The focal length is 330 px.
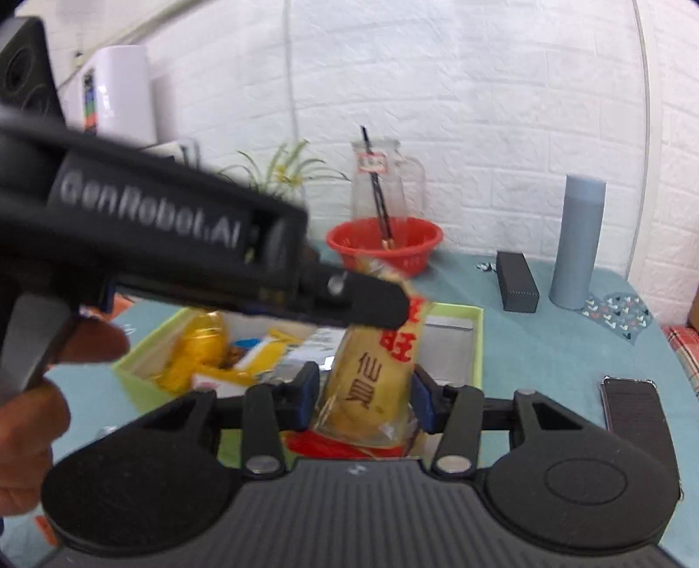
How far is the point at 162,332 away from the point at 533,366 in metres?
0.380

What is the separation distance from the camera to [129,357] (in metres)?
0.229

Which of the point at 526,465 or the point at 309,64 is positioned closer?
the point at 526,465

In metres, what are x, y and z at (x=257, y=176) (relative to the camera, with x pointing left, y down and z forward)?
(0.231, -0.255, 0.673)

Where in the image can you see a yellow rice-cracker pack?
(371, 375)

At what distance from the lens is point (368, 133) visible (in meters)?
0.551

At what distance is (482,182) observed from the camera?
52.3 cm

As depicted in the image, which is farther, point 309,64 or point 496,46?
point 309,64

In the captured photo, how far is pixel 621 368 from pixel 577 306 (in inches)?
5.18

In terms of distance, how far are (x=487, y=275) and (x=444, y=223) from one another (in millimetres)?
136

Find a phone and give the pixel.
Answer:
(633, 408)

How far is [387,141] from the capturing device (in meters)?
0.466

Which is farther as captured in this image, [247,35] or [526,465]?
[247,35]

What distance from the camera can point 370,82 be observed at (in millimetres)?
501

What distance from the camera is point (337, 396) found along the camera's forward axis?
0.122m

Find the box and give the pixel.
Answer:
(478, 345)

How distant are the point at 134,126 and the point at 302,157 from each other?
433mm

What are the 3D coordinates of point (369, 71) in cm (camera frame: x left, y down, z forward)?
(-1.6, -39.4, 49.0)

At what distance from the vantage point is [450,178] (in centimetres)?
54.0

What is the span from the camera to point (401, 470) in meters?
0.055
